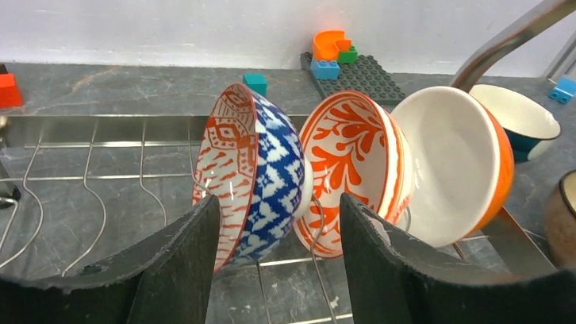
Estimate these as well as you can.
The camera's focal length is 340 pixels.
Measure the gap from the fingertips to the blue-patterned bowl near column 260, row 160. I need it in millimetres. ~25 millimetres
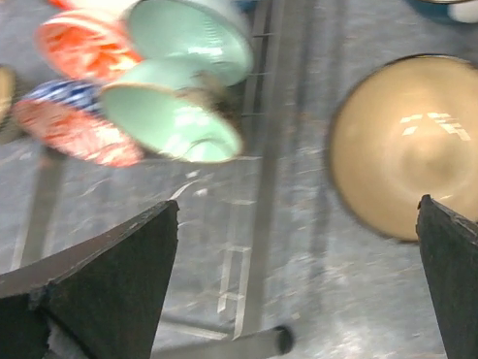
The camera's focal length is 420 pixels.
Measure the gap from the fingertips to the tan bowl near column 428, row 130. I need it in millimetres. ~208 millimetres
